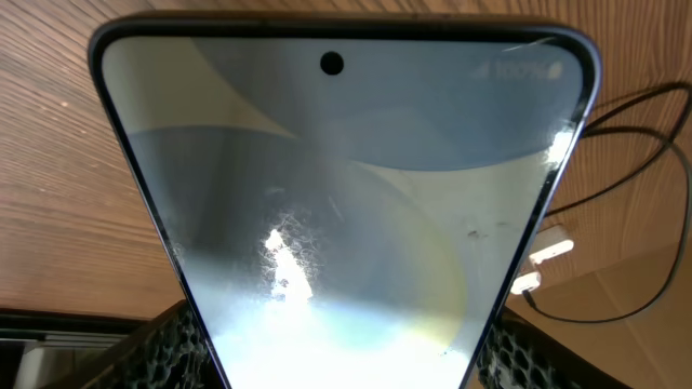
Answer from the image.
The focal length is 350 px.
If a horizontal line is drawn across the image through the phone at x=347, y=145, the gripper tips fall below it.
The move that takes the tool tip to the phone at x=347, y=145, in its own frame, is 1 millimetre to the right, 53 millimetres up and 13 millimetres back.
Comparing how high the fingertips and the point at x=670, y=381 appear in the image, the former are higher.
